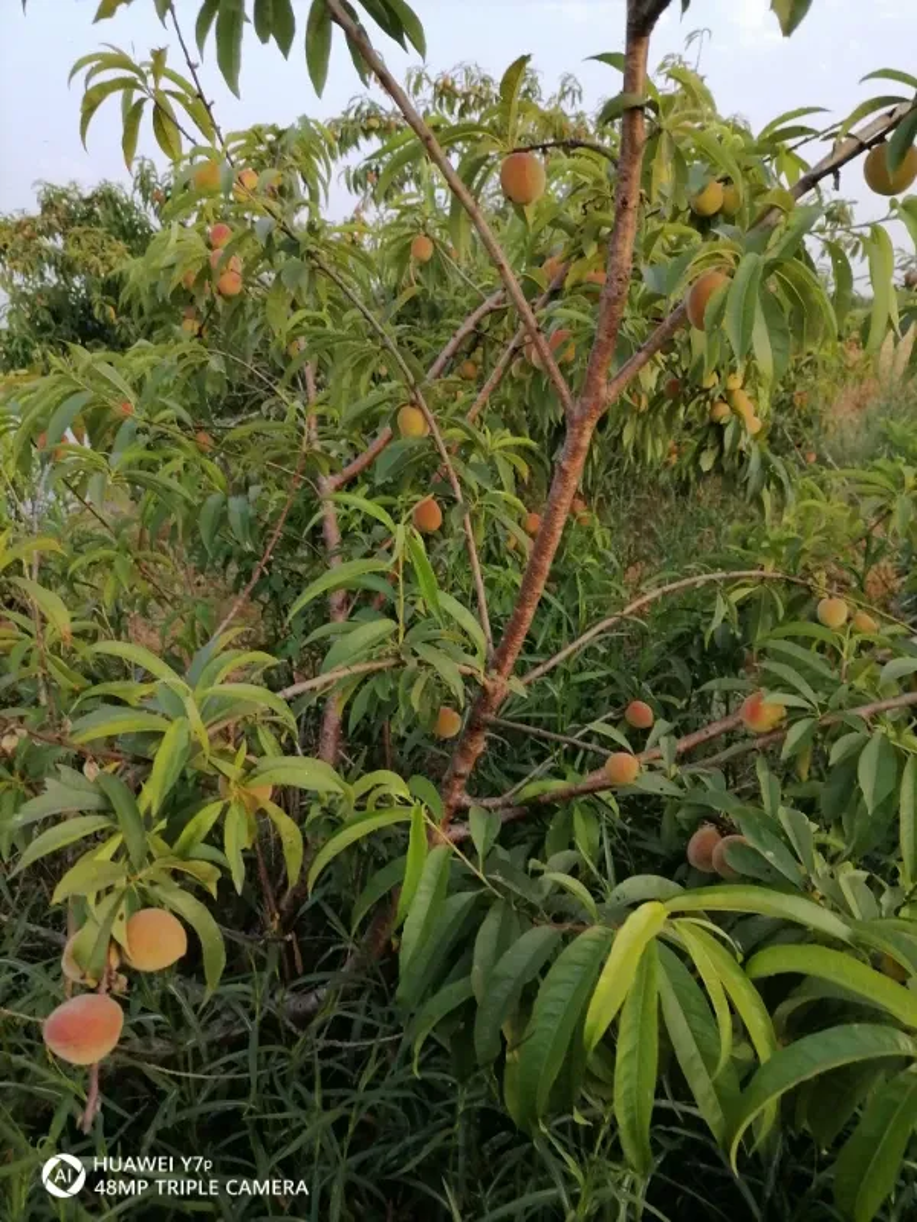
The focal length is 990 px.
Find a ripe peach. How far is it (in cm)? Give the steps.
Position in the image: (84, 1028)
Edge pixels: (48, 1047), (123, 1010)
Size in the image = sqrt((123 - 48)^2 + (1047 - 1010)^2) = 84 px
True size: about 6.1 cm
Distance from the camera = focal length * true size / size in the image = 990 * 6.1 / 84 = 71.9 cm
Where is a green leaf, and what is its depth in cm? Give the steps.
Position in the image: (639, 1062)
Edge pixels: (633, 1166), (651, 943)
Size in the image = sqrt((651 - 633)^2 + (1166 - 943)^2) = 224 px
True size: about 13.1 cm
Distance from the camera = focal length * true size / size in the image = 990 * 13.1 / 224 = 57.9 cm
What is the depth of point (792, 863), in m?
0.79
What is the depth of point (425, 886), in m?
0.74
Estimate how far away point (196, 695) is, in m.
0.76
